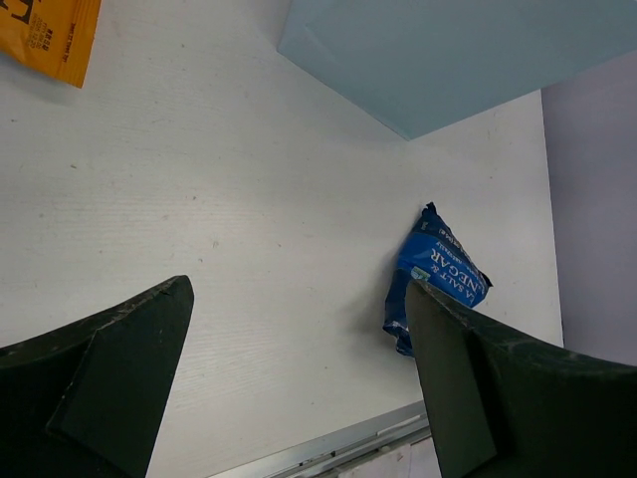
**Should the end effector go left or right so it's aligned with the blue chip bag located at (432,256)?
A: right
B: left**
A

**Quick check: fingertips to the blue chip bag, along the approach axis, how far?
A: 131 mm
B: 198 mm
C: 300 mm**
B

